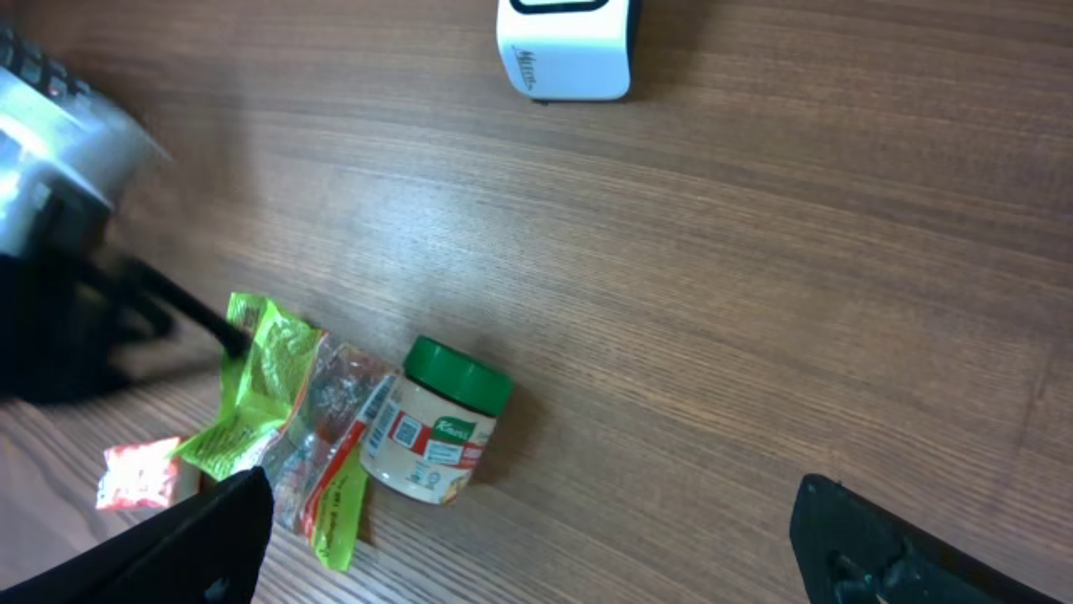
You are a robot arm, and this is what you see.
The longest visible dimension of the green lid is 6 centimeters.
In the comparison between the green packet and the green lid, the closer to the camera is the green lid.
